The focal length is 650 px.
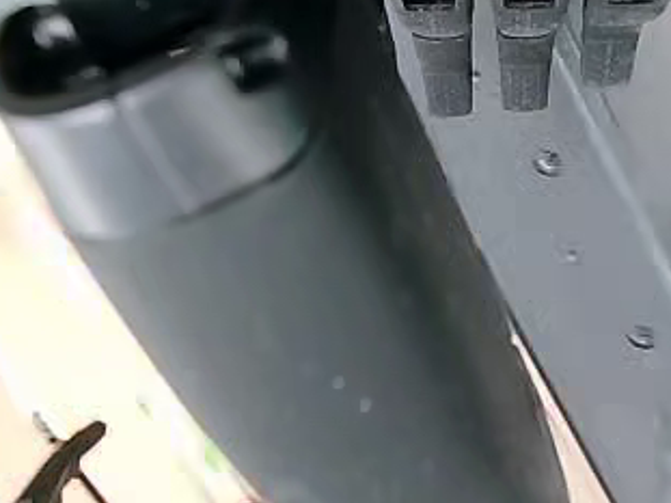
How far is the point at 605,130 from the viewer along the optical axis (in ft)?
0.846

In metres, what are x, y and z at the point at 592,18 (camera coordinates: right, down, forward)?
(0.045, -0.042, 0.107)

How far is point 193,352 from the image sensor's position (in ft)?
0.237

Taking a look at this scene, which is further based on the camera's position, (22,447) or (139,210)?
(22,447)

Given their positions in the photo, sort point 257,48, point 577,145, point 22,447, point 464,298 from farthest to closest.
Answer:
point 22,447 > point 577,145 > point 464,298 > point 257,48

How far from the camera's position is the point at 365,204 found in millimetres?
64

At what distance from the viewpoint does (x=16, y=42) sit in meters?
0.068

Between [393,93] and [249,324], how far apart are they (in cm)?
2.8

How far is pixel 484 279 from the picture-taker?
8.4 cm

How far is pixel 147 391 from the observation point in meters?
0.597

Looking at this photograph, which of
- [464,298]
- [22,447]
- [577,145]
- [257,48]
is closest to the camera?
[257,48]

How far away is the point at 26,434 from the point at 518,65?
546mm

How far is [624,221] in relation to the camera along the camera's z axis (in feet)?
0.876

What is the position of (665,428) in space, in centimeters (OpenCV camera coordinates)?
(15.9, 8.6, 30.5)

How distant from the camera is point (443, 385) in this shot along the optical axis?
8.1cm

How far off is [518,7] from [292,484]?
0.102 metres

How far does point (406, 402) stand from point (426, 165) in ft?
0.095

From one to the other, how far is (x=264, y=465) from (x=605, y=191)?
22.6cm

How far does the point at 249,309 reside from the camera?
68mm

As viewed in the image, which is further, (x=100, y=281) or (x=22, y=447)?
(x=22, y=447)

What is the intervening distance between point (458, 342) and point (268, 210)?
0.032m

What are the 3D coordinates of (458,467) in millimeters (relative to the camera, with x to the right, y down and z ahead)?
(16, 28, 86)
